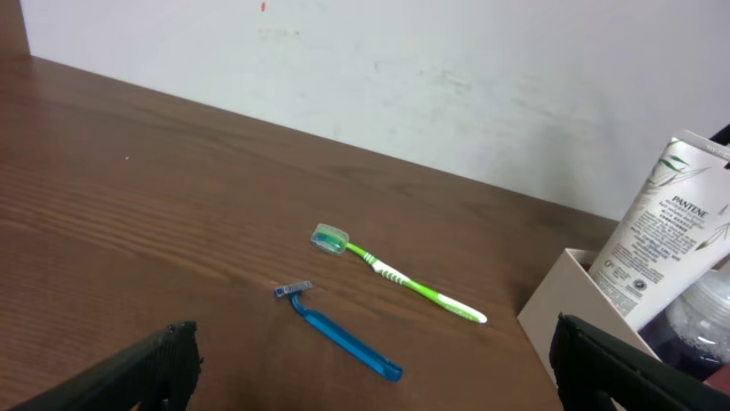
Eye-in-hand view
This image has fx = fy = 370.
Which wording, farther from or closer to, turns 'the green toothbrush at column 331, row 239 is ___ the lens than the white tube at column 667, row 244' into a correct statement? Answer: farther from
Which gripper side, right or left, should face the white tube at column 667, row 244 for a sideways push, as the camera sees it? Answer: right
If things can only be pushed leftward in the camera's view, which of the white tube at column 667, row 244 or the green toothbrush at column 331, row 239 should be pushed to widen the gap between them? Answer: the green toothbrush
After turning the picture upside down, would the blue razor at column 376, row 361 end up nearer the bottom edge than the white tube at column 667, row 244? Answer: no
